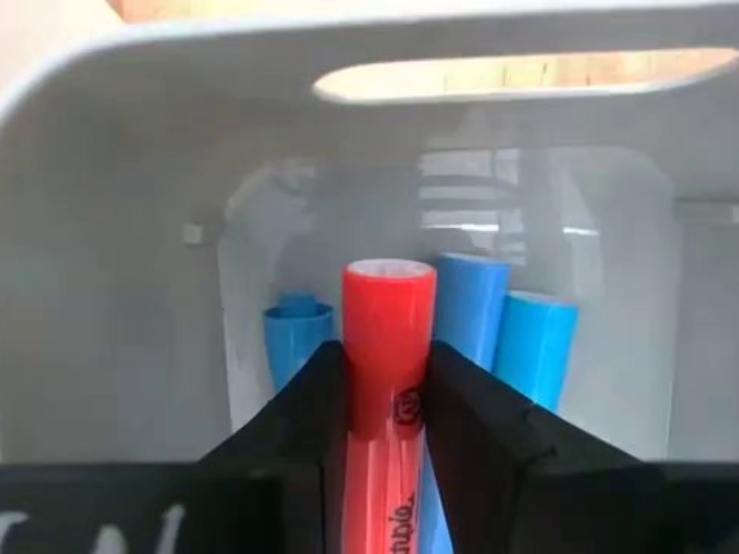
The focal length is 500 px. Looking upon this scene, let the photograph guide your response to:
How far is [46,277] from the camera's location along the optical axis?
6.6cm

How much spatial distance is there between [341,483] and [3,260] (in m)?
0.058

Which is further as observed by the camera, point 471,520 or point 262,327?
point 262,327

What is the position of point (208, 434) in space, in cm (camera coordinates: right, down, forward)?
(-4.0, 3.9, 12.0)

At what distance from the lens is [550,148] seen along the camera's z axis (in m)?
0.126

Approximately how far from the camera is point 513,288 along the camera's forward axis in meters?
0.132

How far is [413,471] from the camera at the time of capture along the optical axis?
9.6cm

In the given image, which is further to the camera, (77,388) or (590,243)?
(590,243)

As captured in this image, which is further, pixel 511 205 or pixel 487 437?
pixel 511 205

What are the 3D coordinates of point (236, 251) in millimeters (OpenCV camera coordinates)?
(-34, -7, 127)

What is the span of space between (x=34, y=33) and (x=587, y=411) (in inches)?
6.75

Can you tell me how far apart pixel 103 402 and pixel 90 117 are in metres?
0.046

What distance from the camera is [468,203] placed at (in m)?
0.128

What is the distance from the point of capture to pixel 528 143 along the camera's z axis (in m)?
0.125

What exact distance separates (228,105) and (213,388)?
0.074 metres

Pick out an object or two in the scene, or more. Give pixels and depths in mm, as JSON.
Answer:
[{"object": "white tray", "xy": [79, 231], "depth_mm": 71}, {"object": "red marker", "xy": [385, 387], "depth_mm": 91}]

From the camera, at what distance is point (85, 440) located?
75 mm

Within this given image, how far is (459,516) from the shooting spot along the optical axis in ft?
0.264
